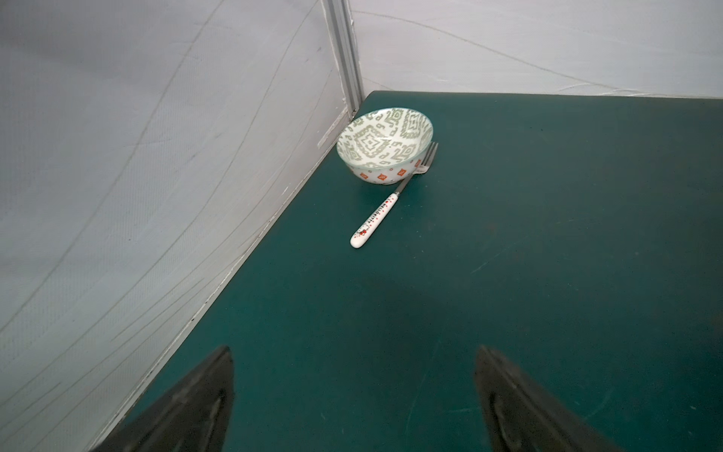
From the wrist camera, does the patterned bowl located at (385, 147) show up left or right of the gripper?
right
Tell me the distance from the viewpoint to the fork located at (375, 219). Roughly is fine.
29 centimeters
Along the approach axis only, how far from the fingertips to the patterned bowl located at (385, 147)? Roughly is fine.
31 centimeters
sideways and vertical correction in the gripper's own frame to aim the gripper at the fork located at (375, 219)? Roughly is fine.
2 centimeters to the right; 4 centimeters down
